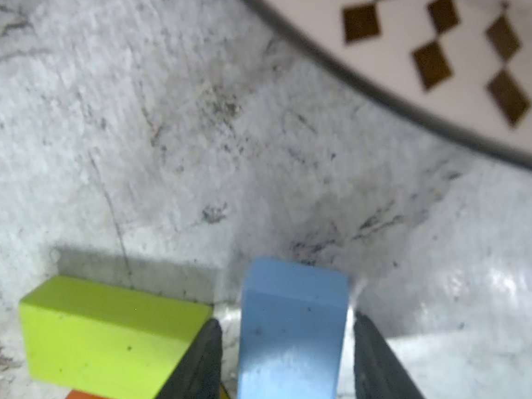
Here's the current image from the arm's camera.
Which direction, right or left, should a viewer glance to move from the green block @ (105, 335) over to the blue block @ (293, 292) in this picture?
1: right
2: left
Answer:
1: right
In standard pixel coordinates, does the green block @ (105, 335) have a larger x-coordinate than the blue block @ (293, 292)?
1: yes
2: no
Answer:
2: no
